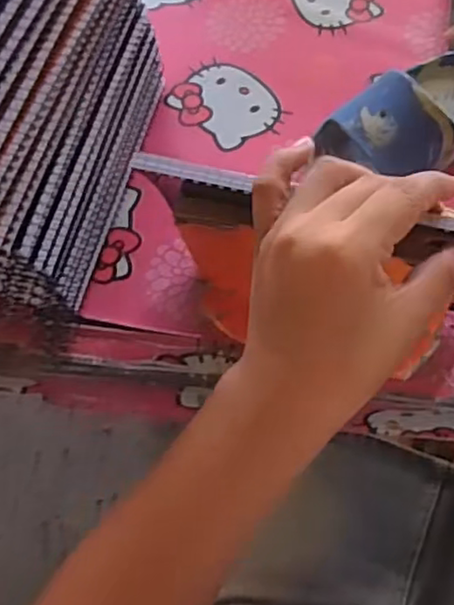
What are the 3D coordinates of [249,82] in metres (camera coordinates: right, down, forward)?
(0.018, -0.180, 0.498)

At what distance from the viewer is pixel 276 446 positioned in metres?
0.273

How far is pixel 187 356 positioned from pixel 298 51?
264 mm

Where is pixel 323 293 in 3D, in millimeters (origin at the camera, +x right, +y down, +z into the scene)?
(37, -4, 242)

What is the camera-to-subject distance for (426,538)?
1.717 ft

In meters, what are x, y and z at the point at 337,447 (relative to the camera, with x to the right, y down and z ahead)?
(0.099, 0.122, 0.581)

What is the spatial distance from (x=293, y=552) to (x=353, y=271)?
35.8 centimetres

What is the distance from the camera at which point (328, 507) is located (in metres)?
0.553

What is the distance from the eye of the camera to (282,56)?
0.502m

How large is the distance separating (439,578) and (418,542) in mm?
28

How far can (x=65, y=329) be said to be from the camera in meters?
0.436

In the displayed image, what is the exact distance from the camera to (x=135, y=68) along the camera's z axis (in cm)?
42.6

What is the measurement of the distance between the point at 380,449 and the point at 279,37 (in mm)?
368

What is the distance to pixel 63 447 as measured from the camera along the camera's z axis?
1336 mm

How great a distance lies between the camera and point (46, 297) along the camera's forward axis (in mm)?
393

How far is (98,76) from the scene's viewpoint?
1.241 ft

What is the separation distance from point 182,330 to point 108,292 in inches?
2.51
